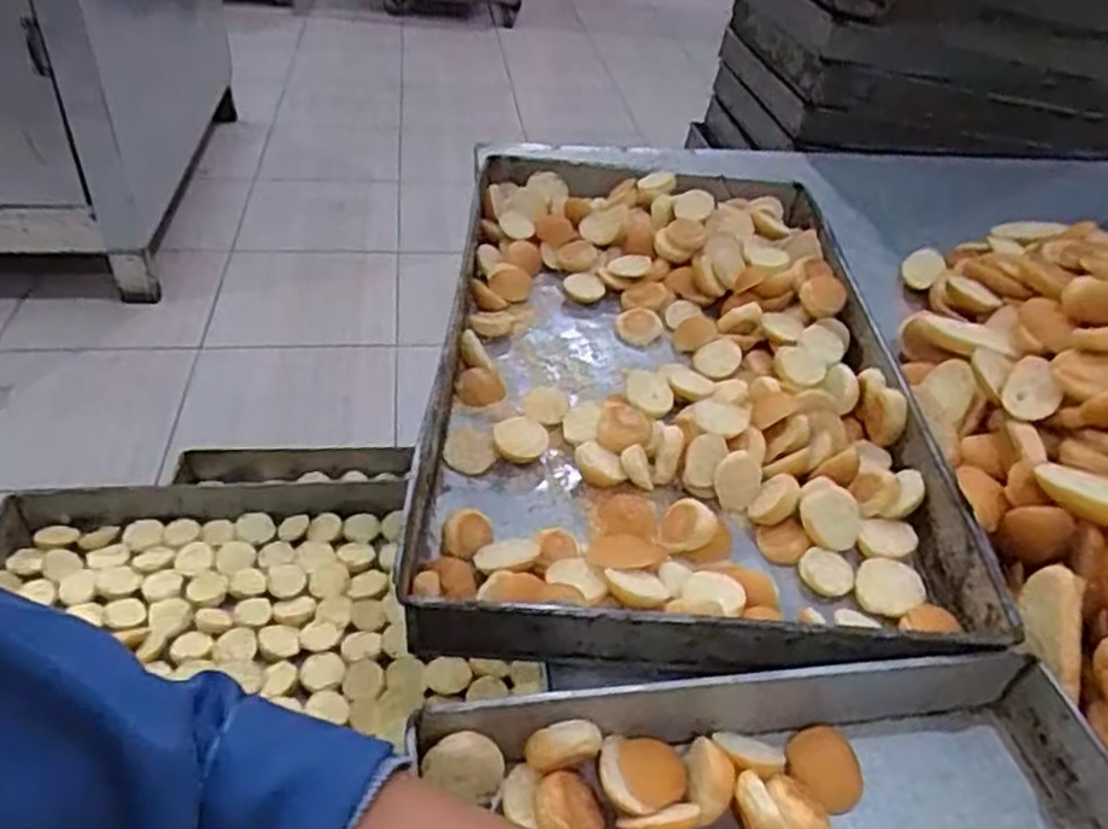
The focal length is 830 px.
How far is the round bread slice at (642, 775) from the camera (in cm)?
43.9
